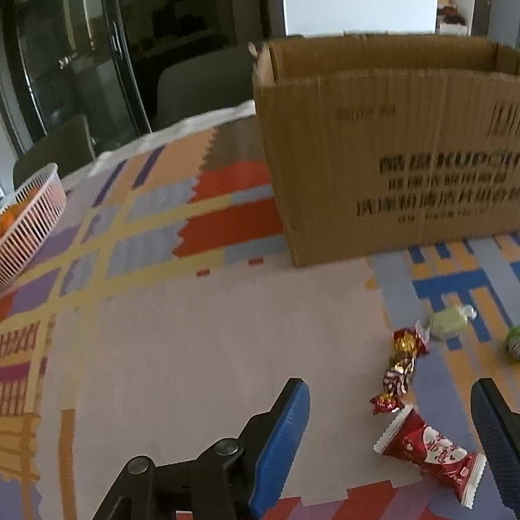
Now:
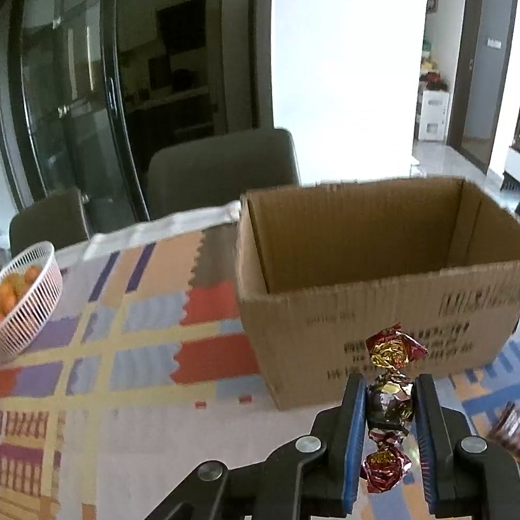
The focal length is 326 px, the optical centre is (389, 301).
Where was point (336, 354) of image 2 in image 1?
[370, 173]
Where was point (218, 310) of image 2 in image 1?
[230, 185]
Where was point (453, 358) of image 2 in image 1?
[500, 205]
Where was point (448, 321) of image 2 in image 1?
[498, 145]
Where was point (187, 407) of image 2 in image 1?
[188, 278]
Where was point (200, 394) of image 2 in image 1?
[203, 263]
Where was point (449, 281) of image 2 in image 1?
[501, 87]
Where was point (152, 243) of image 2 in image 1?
[161, 146]
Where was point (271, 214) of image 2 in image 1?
[295, 64]
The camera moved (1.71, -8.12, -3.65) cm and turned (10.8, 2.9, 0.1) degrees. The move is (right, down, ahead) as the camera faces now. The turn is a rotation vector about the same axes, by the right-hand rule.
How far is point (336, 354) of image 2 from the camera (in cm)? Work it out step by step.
In image 1: (370, 173)
Lens distortion: too large to triangulate
Estimated depth ~ 23.6 cm
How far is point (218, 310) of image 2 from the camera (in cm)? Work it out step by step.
In image 1: (230, 185)
Lens distortion: too large to triangulate
Estimated depth ~ 36.6 cm
